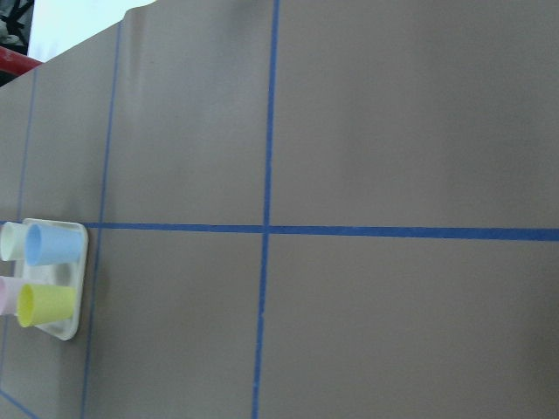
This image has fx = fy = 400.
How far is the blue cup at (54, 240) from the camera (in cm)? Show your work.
Physical size ≈ 6.5 cm
Edges: (54, 227), (54, 264)
Apparent size = 264 - 227 = 37 px
Depth = focal length · physical size / apparent size = 400 · 6.5 / 37 = 70.3 cm
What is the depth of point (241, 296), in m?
0.505
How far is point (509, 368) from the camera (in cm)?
32.0
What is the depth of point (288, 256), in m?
0.468
